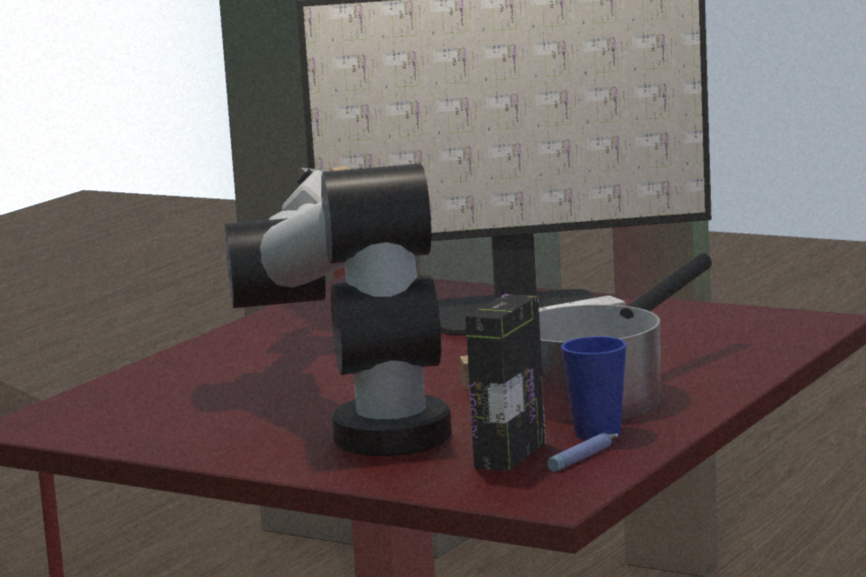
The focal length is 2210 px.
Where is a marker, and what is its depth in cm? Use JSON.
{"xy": [580, 452], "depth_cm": 235.8}
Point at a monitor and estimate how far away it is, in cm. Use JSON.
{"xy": [516, 116], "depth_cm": 291.7}
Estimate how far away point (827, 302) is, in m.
6.34
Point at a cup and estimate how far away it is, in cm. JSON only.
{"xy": [595, 383], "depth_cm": 240.8}
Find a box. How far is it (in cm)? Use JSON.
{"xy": [505, 381], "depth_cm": 232.8}
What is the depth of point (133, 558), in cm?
462.8
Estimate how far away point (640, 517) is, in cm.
437.8
